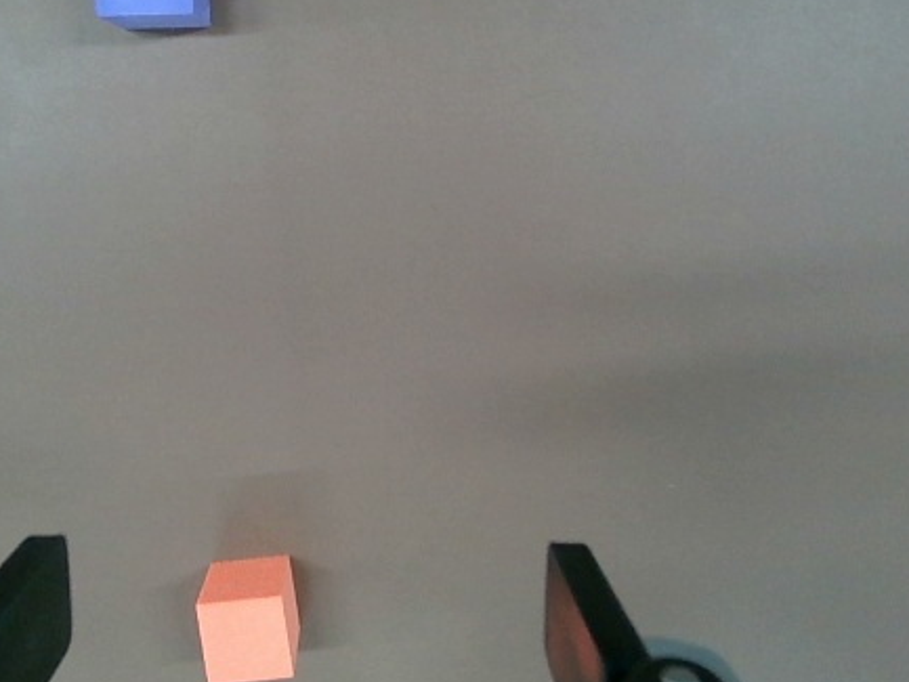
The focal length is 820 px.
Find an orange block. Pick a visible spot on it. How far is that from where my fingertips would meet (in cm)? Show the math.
Where the fingertips would meet: at (314, 557), depth ≈ 16.4 cm
Orange block: at (248, 603), depth ≈ 56.2 cm
Forward = object depth - fingertip depth = 56.2 - 16.4 = 39.8 cm
Right of the fingertips ≈ -7.2 cm
Down from the fingertips ≈ 17.8 cm
Distance = √(forward² + right² + down²) = √(39.8² + (-7.2)² + 17.8²) = 44.2 cm
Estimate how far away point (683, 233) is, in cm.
58.2
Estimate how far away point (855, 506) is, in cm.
61.7
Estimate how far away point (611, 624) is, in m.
0.12
